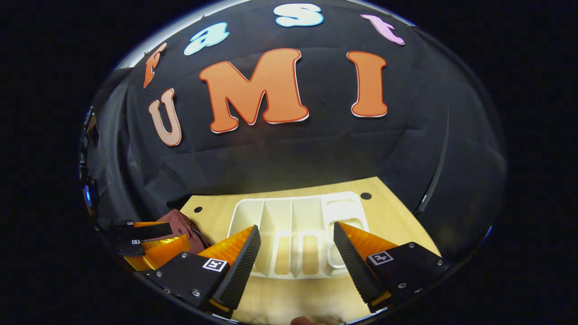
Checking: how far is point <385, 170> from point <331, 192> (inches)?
12.4 inches.
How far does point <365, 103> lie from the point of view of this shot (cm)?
40.9 centimetres.
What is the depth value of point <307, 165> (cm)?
59.8 centimetres.
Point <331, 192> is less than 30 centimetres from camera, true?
No.
